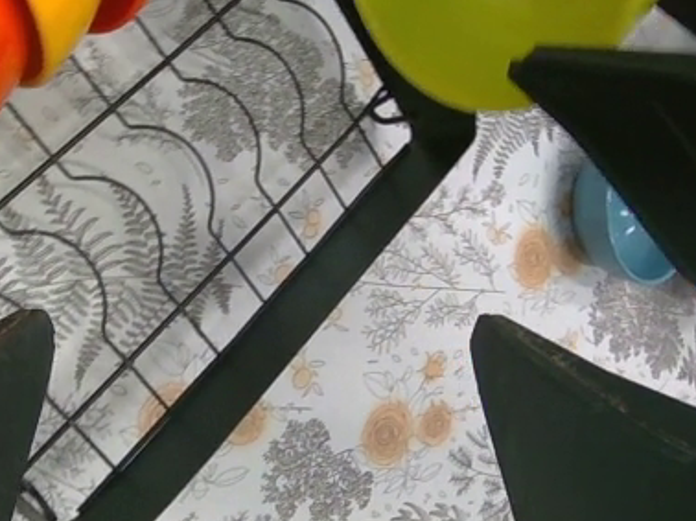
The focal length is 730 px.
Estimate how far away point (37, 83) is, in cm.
25.8
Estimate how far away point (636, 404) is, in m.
0.094
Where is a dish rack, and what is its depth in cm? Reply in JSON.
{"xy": [137, 470], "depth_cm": 32.0}
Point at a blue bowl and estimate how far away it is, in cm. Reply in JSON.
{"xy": [610, 234], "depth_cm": 49.0}
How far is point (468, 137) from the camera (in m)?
0.379
